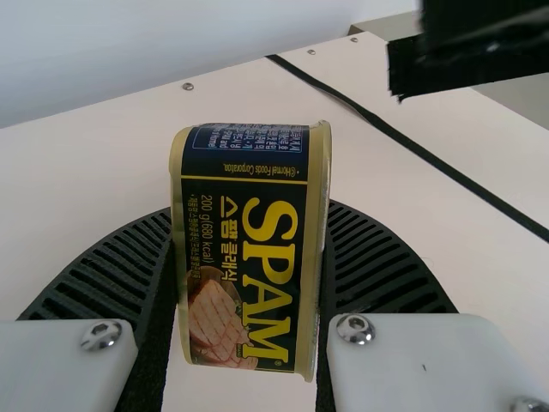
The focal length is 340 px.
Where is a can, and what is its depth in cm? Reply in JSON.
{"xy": [250, 184], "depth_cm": 9.7}
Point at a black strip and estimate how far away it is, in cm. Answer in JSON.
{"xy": [528, 223], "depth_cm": 37.1}
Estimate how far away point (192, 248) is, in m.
0.104
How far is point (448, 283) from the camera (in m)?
0.300
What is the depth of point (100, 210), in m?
0.281
